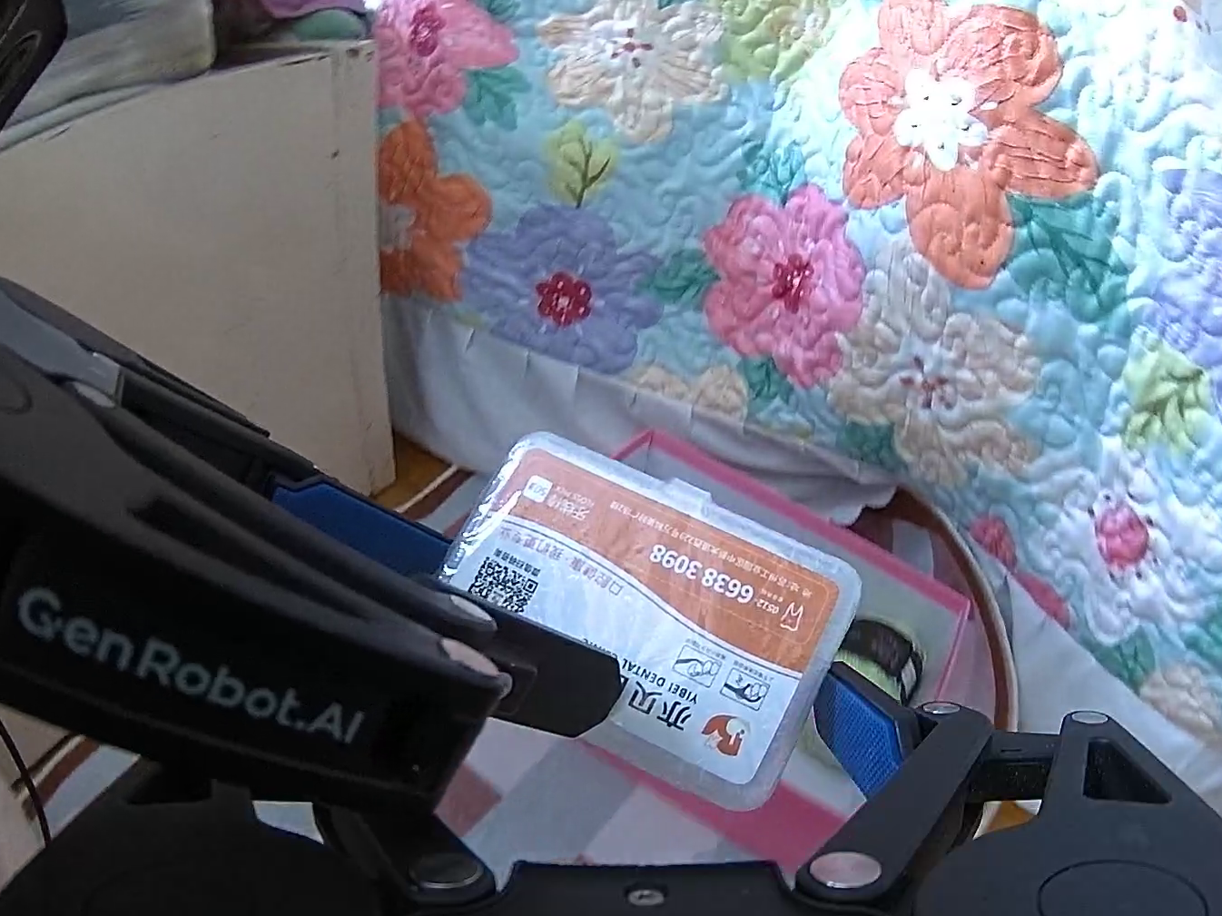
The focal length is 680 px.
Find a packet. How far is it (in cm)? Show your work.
Position in the image: (654, 620)
Opposite edges: (466, 527), (813, 700)
Apparent span = √((813 - 466)² + (700 - 527)²) = 388 px
Actual span ≈ 8.0 cm
Depth = focal length · actual span / apparent span = 680 · 8.0 / 388 = 14.0 cm
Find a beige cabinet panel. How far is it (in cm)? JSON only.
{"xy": [191, 257], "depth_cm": 31.3}
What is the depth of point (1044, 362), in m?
0.329
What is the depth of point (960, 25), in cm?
26.8
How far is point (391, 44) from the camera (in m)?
0.423
